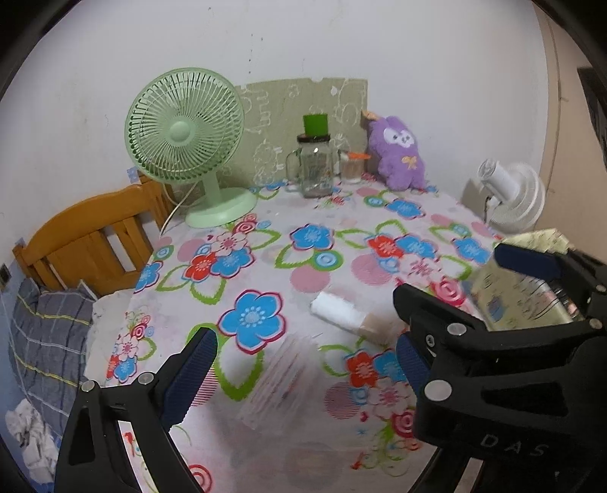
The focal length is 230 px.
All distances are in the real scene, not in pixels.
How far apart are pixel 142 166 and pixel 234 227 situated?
22.1cm

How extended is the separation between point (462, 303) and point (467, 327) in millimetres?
245

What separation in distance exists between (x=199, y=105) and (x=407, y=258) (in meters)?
0.401

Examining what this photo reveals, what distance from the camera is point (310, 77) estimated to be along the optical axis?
1.443 ft

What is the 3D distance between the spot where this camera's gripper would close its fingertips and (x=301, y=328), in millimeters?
129

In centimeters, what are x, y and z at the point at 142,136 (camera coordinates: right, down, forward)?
(-27.0, -21.3, 27.2)

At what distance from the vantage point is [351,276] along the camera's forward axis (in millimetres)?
311

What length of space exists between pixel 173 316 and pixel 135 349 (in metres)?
0.075

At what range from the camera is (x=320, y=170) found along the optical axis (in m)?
0.465

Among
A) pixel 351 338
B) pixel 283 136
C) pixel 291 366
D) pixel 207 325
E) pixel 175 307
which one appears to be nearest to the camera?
pixel 291 366

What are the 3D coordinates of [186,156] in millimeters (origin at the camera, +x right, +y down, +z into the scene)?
(-197, -178, 317)

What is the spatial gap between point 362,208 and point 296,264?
0.210m

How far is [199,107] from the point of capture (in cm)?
27.2

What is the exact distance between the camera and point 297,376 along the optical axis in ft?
0.625

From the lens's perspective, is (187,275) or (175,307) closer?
(175,307)

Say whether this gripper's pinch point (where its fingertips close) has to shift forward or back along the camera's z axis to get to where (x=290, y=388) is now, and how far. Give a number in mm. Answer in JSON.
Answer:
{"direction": "forward", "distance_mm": 60}

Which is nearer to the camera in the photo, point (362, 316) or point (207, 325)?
point (362, 316)

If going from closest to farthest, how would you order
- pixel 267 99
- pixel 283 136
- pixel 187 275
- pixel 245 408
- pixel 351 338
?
pixel 245 408 → pixel 351 338 → pixel 187 275 → pixel 267 99 → pixel 283 136

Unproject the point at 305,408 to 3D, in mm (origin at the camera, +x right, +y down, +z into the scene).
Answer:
(0, 130, 184)

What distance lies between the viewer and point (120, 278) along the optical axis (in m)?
0.637

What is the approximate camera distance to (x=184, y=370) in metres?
0.079

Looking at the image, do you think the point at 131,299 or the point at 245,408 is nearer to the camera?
the point at 245,408

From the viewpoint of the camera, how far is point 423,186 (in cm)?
52.0

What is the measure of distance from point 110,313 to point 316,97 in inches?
28.21

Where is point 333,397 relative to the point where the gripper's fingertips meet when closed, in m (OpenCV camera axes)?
(0.026, 0.088, 0.060)

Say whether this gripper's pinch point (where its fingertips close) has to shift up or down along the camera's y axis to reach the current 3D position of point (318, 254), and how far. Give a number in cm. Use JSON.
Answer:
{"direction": "up", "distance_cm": 5.0}

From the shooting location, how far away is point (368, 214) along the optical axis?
0.437 meters
